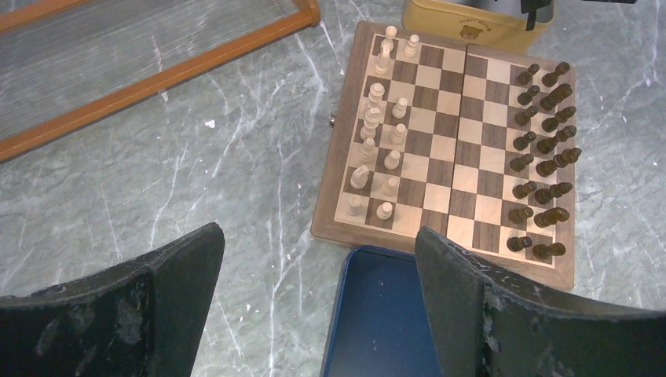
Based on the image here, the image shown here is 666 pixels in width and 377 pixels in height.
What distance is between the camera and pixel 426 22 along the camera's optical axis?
1.466 ft

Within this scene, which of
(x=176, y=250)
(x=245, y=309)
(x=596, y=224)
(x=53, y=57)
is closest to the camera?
(x=176, y=250)

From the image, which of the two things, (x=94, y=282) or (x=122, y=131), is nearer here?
(x=94, y=282)

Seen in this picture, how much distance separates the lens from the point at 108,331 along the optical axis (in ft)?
0.239

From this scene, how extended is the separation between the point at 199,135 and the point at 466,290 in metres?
0.388

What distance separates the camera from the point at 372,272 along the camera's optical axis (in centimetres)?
37.1

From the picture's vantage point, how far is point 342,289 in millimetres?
313

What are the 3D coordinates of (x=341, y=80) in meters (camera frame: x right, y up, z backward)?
(0.012, 0.144, -0.443)

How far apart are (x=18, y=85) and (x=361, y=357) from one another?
1.717 feet

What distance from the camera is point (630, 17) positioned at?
0.497 m

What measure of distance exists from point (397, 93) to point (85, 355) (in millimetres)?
399

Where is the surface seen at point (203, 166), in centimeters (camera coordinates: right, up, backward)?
(-15.2, 2.8, -40.1)

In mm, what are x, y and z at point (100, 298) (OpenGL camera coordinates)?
(-49, -23, -71)

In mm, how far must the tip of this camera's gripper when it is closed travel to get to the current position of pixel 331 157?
243

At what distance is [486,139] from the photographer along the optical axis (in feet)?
1.313

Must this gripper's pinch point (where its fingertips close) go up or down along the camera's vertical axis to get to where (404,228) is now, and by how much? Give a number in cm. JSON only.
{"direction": "down", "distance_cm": 2.4}

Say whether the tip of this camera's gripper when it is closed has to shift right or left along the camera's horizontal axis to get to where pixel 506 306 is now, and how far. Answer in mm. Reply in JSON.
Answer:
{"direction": "right", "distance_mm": 43}

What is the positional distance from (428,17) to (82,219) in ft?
1.593

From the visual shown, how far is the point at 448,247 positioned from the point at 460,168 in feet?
0.983

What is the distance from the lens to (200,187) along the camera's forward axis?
0.394m

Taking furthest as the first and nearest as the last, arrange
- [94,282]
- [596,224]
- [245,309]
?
[596,224]
[245,309]
[94,282]

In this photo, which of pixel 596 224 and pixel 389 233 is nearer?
pixel 389 233

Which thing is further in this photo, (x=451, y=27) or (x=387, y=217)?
(x=451, y=27)

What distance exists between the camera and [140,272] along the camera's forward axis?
8.9cm

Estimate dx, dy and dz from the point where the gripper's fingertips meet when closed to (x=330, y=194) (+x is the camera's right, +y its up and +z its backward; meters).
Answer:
(0.004, 0.013, -0.224)

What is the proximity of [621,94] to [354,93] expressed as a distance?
1.220ft

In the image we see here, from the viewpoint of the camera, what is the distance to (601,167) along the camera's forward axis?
42.5cm
